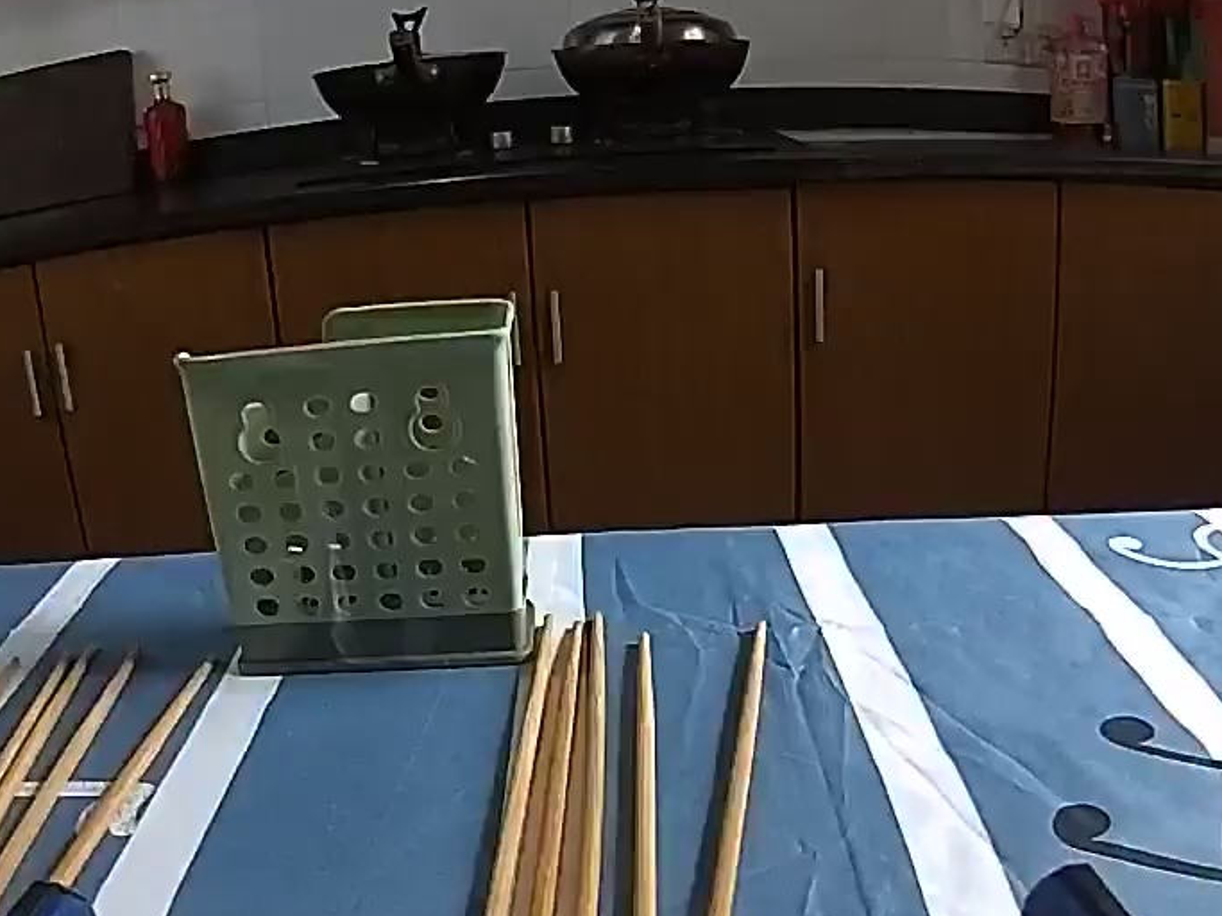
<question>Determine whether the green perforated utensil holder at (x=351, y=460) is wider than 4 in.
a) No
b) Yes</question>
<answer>b</answer>
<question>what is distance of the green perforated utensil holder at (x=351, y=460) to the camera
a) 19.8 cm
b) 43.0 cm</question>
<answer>b</answer>
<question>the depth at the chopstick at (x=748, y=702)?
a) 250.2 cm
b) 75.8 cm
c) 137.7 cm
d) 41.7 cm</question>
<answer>d</answer>
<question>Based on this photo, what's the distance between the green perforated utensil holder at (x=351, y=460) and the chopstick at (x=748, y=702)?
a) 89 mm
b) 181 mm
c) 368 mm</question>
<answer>b</answer>
